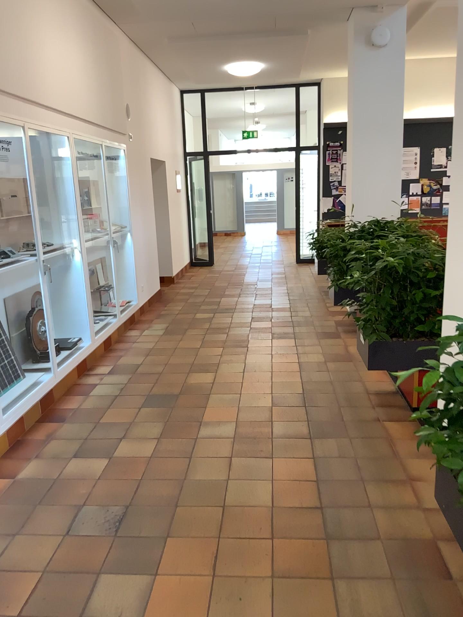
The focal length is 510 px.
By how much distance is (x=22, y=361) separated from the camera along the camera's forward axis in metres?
4.20

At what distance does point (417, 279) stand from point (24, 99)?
10.1ft

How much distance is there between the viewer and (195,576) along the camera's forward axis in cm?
220

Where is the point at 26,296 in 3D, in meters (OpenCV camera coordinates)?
(-1.76, -0.05, 4.44)

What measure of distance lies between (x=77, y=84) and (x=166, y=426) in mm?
3217

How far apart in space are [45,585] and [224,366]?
2726 mm

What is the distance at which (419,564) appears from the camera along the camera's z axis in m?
2.21

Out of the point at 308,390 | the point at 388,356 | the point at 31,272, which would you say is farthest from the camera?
the point at 31,272

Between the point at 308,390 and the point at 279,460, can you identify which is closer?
the point at 279,460

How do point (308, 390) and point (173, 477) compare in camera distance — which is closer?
point (173, 477)

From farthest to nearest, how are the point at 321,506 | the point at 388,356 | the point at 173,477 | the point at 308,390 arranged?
the point at 308,390 > the point at 388,356 > the point at 173,477 > the point at 321,506

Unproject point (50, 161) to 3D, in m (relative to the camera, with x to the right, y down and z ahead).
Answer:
(-1.66, -1.29, 4.73)

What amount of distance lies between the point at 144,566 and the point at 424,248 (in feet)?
8.87

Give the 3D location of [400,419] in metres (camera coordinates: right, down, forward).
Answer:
(1.17, 0.81, 3.55)

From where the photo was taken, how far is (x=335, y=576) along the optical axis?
85.4 inches

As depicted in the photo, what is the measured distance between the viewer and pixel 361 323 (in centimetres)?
374

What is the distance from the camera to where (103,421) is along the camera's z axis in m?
3.71

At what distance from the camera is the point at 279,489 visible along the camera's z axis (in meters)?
2.81

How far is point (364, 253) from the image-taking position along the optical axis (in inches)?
146

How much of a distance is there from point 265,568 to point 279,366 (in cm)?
251

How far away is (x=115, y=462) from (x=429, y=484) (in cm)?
180

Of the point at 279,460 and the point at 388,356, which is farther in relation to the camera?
the point at 388,356

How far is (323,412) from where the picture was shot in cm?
371
